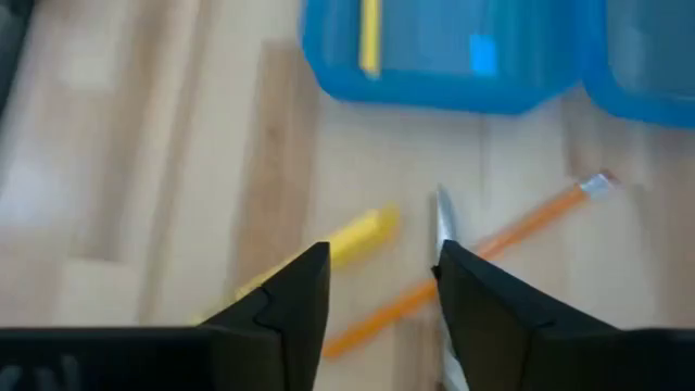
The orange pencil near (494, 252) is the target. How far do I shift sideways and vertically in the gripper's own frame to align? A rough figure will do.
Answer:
Right 6 cm, down 4 cm
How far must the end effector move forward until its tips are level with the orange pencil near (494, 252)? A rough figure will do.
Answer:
7 cm
